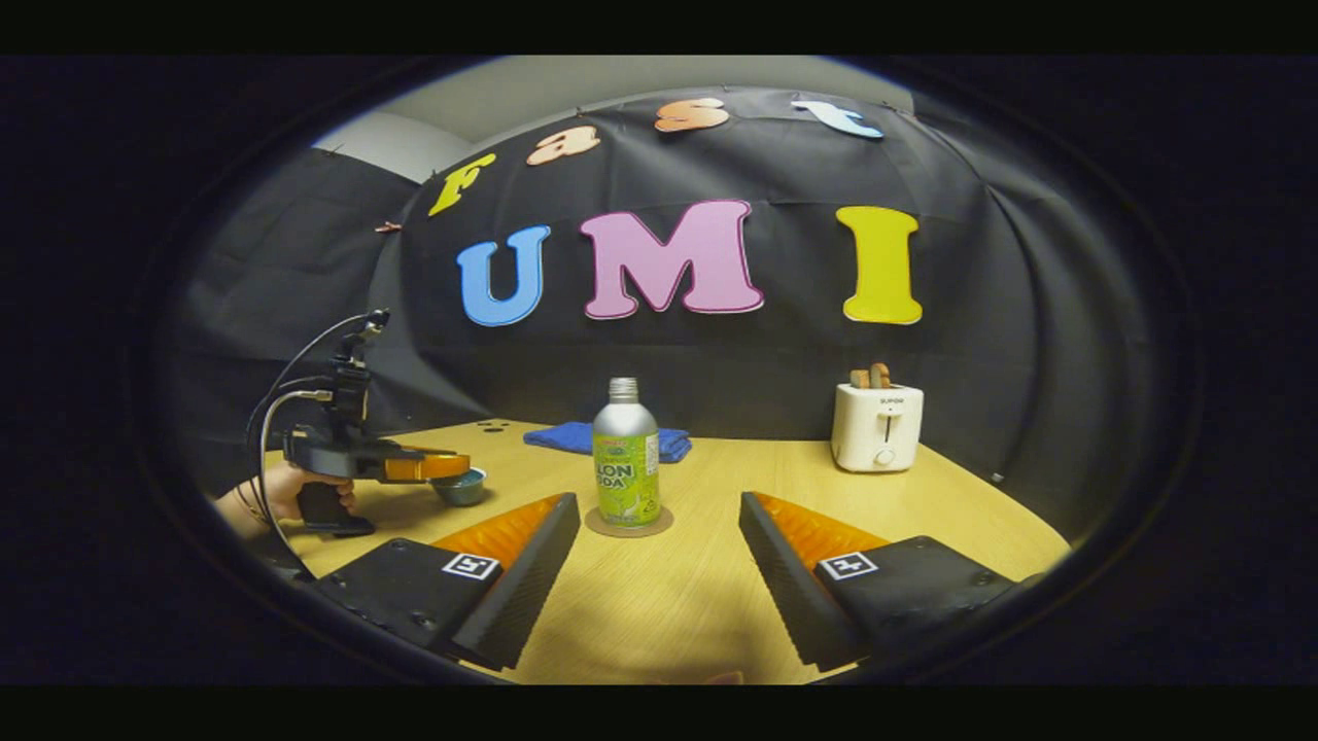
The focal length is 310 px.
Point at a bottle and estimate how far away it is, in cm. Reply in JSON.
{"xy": [627, 463], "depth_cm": 28.3}
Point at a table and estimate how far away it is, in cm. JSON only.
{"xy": [668, 597], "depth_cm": 18.8}
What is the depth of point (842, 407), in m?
0.464
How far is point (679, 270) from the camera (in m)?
0.572
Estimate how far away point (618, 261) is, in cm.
60.0
